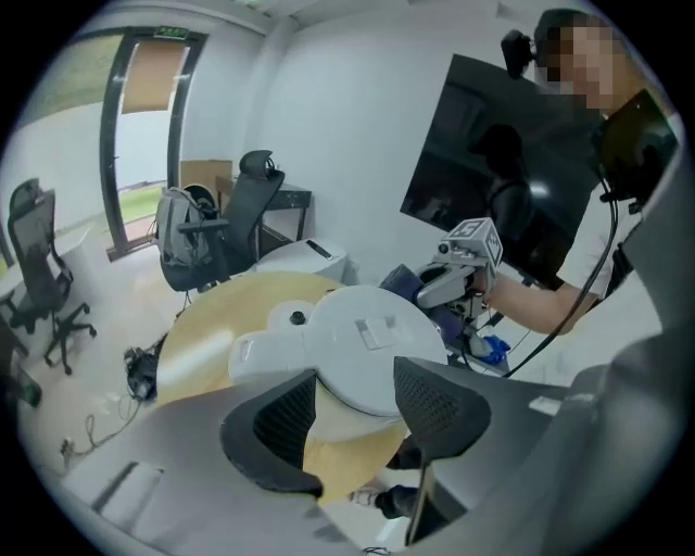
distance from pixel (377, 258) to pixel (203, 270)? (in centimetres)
Roughly 110.9 centimeters

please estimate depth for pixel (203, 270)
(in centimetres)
Roughly 67.0 centimeters

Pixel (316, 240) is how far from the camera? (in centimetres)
Roughly 128.6 centimeters

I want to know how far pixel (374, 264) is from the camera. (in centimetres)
Roughly 126.0 centimeters

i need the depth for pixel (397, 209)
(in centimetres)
Roughly 101.5 centimeters

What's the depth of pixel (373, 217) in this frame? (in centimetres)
Roughly 112.2 centimeters

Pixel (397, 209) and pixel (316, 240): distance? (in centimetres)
Roughly 66.7 centimeters

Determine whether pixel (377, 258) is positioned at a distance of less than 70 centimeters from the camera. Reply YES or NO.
NO

